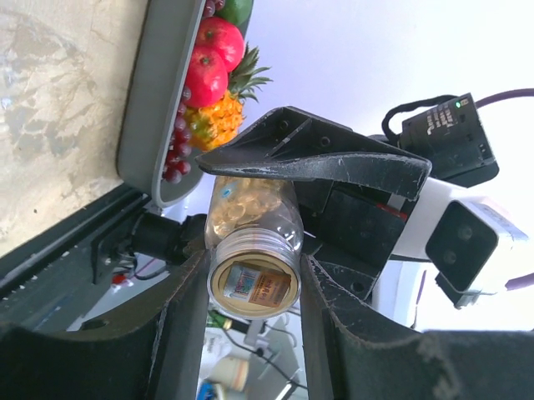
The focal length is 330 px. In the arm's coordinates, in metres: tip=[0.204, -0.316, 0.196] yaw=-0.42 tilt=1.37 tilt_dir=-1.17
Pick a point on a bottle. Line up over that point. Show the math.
Bottle: at (254, 229)
Going straight down, the gripper lands at: (217, 246)
Gap right in the image ≈ 0.012 m
Gap up in the image ≈ 0.008 m
Image right, in the arm's axes = (cos(yaw), sin(yaw)) = (cos(-0.42), sin(-0.42)) = (0.913, -0.408)
Image up, in the arm's axes = (-sin(yaw), cos(yaw)) = (0.408, 0.913)
Move = gap right × image right + gap up × image up = 0.012 × (0.913, -0.408) + 0.008 × (0.408, 0.913) = (0.014, 0.002) m
Target = tip + move = (0.204, -0.316) + (0.014, 0.002) = (0.218, -0.314) m
Length of the move = √(0.014² + 0.002²) = 0.014 m
Lined up already (within 0.02 m)? 0.014 < 0.02, so yes
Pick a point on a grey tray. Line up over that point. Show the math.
Grey tray: at (173, 20)
Going straight down, the gripper lands at: (217, 246)
Gap right in the image ≈ 0.179 m, after correcting for the viewing angle (in raw pixels, the point is left of the landing spot)
Gap up in the image ≈ -0.184 m, after correcting for the viewing angle (in raw pixels, the point is above the landing spot)
Image right, in the arm's axes = (cos(yaw), sin(yaw)) = (cos(-0.42), sin(-0.42)) = (0.913, -0.408)
Image up, in the arm's axes = (-sin(yaw), cos(yaw)) = (0.408, 0.913)
Move = gap right × image right + gap up × image up = 0.179 × (0.913, -0.408) + (-0.184) × (0.408, 0.913) = (0.088, -0.241) m
Target = tip + move = (0.204, -0.316) + (0.088, -0.241) = (0.292, -0.557) m
Length of the move = √(0.088² + (-0.241)²) = 0.257 m
Lined up already (within 0.02 m)? 0.257 ≥ 0.02, so no
